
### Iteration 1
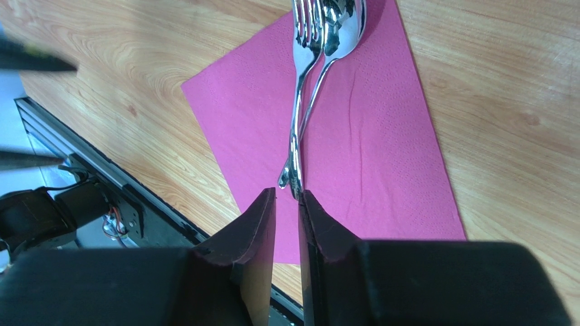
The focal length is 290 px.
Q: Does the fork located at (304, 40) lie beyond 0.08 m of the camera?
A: yes
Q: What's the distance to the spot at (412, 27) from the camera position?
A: 0.155 m

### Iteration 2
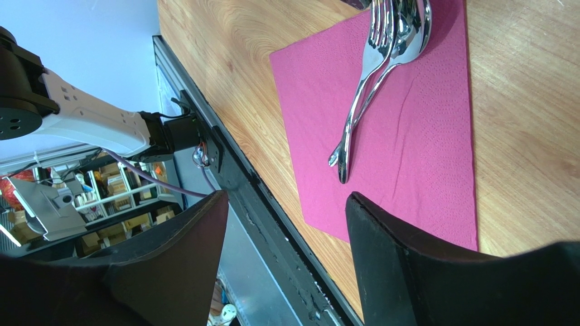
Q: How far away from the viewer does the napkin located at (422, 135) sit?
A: 0.195 m
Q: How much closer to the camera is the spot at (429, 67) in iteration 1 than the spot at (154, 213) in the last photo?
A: 4.160 m

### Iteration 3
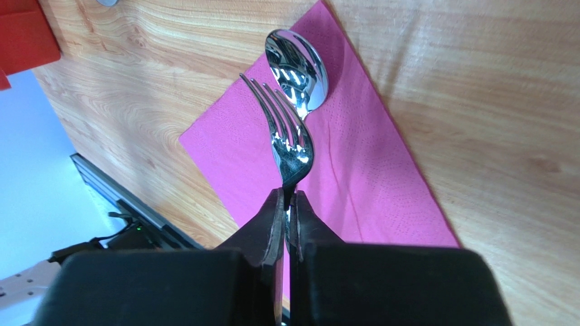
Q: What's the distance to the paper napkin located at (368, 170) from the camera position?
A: 0.160 m
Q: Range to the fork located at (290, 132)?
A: 0.120 m
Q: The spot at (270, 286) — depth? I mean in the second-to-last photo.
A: 0.529 m
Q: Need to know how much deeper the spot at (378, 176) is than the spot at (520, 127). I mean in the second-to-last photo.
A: 0.090 m

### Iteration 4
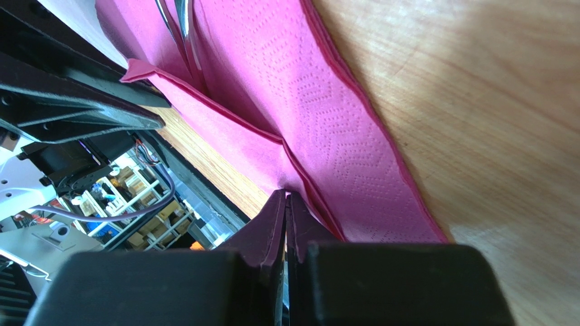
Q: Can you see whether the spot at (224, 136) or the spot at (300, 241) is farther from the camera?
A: the spot at (224, 136)
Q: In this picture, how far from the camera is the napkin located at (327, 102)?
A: 0.076 m
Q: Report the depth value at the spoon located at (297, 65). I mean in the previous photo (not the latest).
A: 0.135 m
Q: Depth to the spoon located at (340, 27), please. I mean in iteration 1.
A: 0.166 m

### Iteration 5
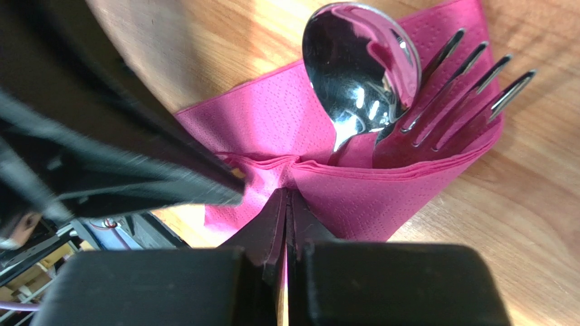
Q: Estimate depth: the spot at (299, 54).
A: 0.105 m
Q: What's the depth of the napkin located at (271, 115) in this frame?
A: 0.128 m
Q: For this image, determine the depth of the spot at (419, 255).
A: 0.033 m

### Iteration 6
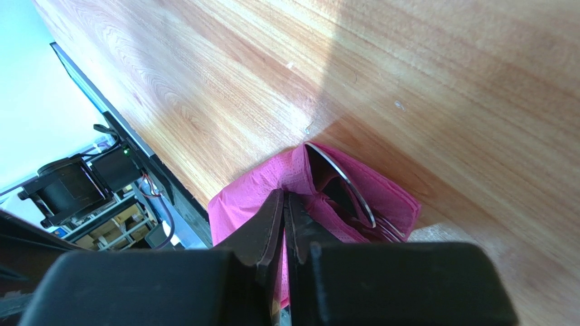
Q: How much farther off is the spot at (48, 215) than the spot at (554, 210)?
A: 0.328 m
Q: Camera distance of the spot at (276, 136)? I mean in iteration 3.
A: 0.126 m
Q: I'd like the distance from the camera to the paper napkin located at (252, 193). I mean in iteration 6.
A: 0.166 m
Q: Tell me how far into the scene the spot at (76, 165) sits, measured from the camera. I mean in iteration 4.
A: 0.427 m
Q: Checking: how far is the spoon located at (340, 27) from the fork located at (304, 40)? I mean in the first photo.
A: 0.027 m
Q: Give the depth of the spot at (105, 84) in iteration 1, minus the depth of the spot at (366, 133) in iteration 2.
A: 0.128 m
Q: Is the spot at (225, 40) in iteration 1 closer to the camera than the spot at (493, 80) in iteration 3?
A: no
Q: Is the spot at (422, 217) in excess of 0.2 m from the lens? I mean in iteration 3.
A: no
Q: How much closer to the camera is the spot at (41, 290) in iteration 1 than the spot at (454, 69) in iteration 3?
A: 0.080 m
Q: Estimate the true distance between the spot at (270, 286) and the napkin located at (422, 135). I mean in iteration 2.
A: 0.431 m
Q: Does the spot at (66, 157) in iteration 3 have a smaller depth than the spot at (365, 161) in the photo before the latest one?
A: no
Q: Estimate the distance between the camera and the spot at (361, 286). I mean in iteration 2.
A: 0.115 m
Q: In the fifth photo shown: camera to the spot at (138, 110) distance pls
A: 0.114 m
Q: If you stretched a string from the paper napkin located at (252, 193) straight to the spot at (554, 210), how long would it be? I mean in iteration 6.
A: 0.128 m
